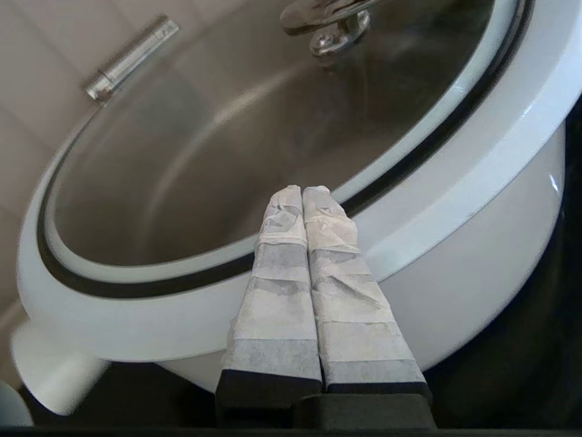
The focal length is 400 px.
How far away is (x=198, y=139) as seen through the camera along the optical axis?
0.374 m

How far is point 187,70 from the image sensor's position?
0.366m

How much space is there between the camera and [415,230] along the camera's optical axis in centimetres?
11.7

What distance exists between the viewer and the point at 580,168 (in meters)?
0.249

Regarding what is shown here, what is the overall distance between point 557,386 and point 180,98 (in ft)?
1.139

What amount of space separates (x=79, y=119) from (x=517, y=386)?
44.0cm

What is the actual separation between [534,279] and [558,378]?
0.172 feet

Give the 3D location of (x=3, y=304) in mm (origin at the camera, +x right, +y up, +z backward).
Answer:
(-314, -94, -406)

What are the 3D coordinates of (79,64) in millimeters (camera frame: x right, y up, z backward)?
(-220, 161, -395)

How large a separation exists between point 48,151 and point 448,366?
1.362 feet

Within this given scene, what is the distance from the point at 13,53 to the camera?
358mm

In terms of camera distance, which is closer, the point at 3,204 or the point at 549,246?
the point at 549,246

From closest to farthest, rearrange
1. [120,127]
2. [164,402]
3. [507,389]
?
[507,389] < [164,402] < [120,127]

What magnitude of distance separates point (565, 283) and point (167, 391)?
0.795 ft

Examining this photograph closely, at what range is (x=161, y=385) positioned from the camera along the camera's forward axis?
26.1cm

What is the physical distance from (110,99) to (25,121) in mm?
111

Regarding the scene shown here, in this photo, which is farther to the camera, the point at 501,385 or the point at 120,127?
the point at 120,127

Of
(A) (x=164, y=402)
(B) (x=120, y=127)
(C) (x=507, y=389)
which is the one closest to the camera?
(C) (x=507, y=389)

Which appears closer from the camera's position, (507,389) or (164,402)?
(507,389)

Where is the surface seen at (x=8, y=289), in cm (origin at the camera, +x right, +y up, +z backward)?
(-30.8, -7.7, -40.5)

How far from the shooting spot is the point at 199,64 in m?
0.368

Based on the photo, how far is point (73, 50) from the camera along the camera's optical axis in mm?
388

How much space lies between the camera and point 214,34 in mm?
363
